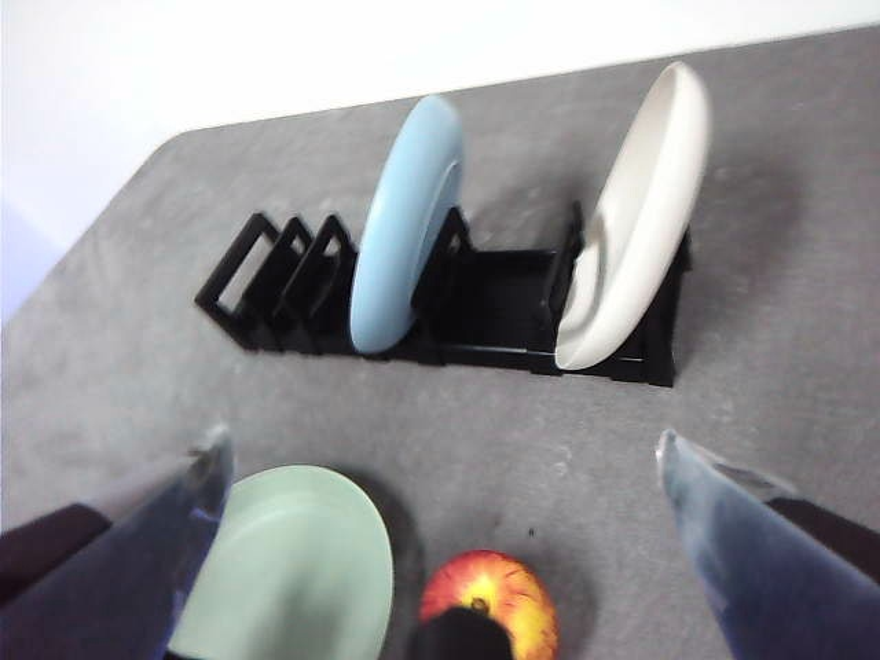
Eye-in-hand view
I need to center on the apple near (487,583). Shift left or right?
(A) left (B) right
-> B
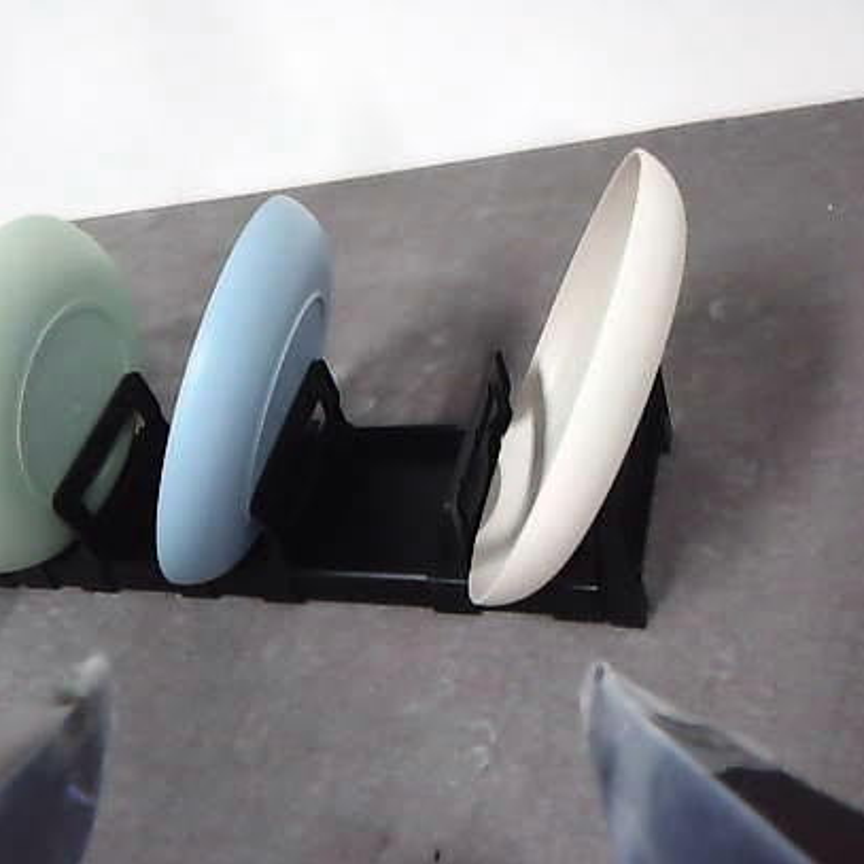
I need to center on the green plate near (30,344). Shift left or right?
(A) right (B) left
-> B
